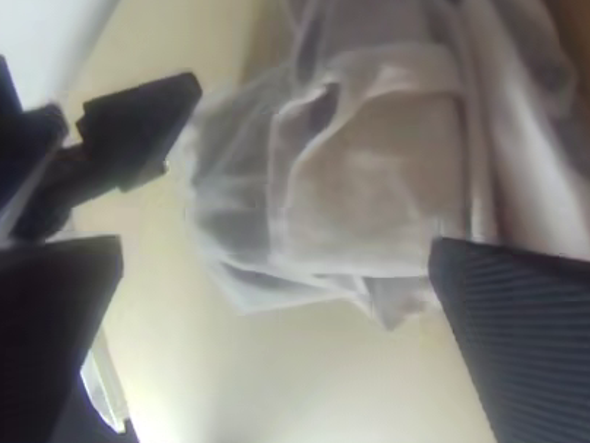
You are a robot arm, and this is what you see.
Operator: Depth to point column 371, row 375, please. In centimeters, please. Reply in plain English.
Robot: Point column 371, row 375 has a depth from the camera of 33.5cm.
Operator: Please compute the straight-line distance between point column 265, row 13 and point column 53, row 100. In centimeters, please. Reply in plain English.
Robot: The real-world distance between point column 265, row 13 and point column 53, row 100 is approximately 111.2cm.
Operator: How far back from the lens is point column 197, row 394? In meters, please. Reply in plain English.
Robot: Point column 197, row 394 has a depth from the camera of 0.580m.
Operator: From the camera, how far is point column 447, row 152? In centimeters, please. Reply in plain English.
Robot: Looking through the camera, point column 447, row 152 is about 14.4cm away.
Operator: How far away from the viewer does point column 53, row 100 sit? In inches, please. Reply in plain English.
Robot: From the lens, point column 53, row 100 is about 48.7in away.
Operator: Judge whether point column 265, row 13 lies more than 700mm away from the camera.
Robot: no
